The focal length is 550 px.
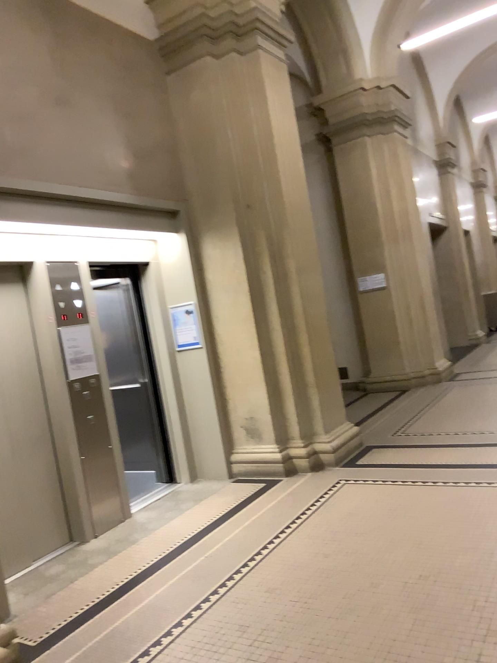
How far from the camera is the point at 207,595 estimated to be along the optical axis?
300 centimetres

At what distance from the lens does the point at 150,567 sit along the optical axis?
350 cm

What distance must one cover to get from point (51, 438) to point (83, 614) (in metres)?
1.56

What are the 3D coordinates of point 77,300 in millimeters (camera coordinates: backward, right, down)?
(-4469, -1379, -194)

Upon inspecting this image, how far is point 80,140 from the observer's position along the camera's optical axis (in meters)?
4.23

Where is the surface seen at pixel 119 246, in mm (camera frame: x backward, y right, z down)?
(-4875, -1137, -693)

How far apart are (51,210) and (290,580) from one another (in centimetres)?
295

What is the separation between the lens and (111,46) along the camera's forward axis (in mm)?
4691

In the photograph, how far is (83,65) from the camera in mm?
4363

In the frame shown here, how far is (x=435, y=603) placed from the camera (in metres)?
2.57

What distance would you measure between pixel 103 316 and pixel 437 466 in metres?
3.06

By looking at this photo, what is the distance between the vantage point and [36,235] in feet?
13.5

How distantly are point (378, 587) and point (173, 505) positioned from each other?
7.50 ft

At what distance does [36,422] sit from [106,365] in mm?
778

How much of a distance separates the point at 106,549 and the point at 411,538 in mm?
2153

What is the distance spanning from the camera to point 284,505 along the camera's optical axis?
4215 mm

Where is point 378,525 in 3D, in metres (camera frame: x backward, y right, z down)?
(-3.54, 0.84, 1.29)

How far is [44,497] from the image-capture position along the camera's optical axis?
4129 millimetres
